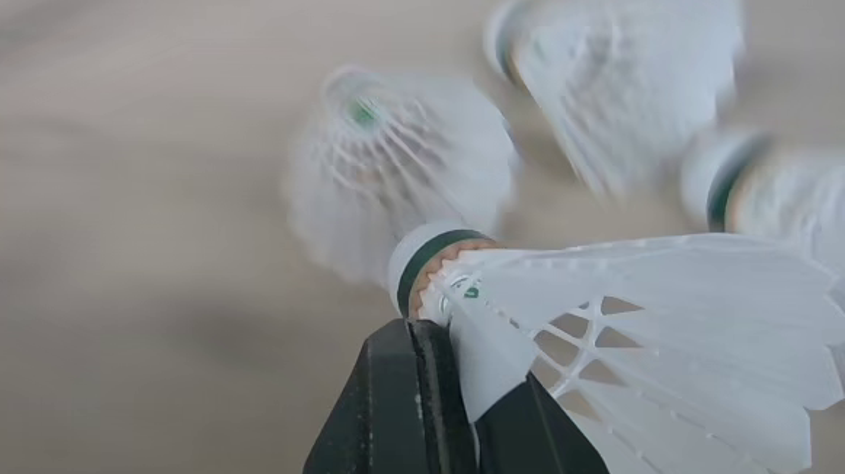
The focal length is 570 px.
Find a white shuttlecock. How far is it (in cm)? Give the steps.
Location: (400, 151)
Edge pixels: (291, 165), (512, 193)
Span in pixels = √((512 - 291)² + (193 - 165)²) = 223 px
Physical span ≈ 7.7 cm
Distance = focal length · physical span / span in pixels = 570 · 7.7 / 223 = 19.7 cm
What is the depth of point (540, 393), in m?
0.069
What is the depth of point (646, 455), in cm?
10.4
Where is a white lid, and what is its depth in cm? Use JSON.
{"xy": [717, 150], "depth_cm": 17.2}
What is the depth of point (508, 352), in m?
0.074
